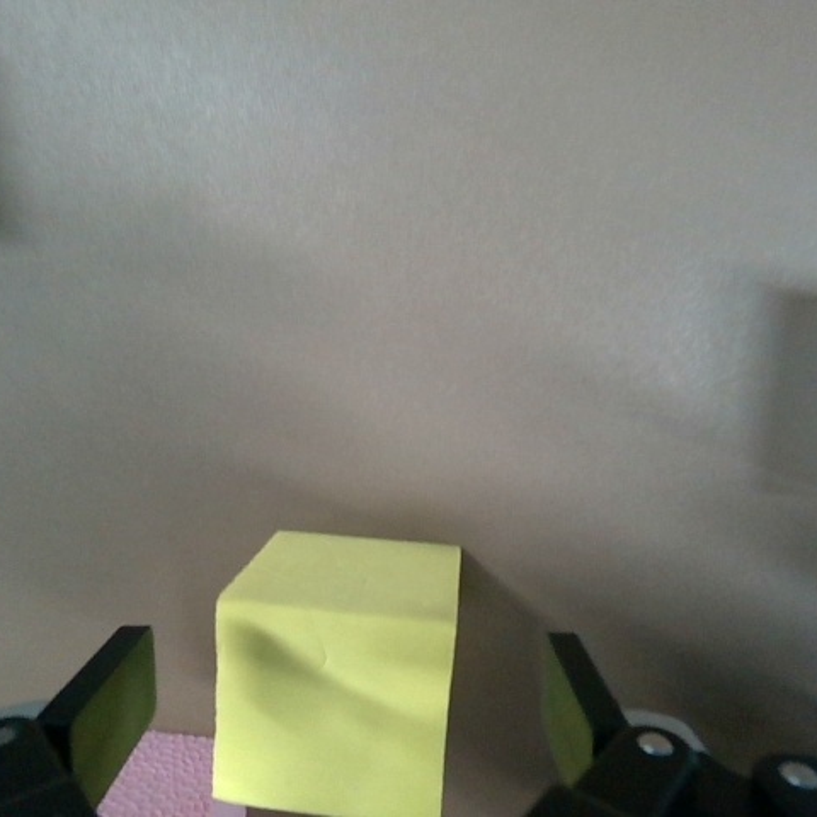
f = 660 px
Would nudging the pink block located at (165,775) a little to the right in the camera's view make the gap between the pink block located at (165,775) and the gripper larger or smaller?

smaller

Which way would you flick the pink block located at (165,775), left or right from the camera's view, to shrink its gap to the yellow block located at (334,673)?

right

